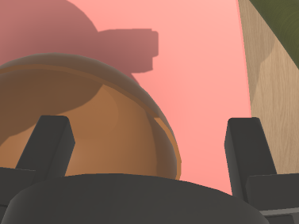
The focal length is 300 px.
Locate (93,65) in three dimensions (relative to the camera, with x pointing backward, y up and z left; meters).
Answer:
(-0.169, 0.026, 0.032)

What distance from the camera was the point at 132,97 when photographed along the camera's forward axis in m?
0.167

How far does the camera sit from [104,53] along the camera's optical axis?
0.224 m

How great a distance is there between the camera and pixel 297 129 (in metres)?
1.181

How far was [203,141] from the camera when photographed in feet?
0.920

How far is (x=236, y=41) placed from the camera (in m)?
0.213

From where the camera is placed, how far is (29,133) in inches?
10.40

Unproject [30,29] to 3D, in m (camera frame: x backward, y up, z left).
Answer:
(-0.212, 0.062, 0.091)

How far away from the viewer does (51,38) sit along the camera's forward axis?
0.217m

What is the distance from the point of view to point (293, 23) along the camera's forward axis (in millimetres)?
455

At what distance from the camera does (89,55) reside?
22.6 centimetres
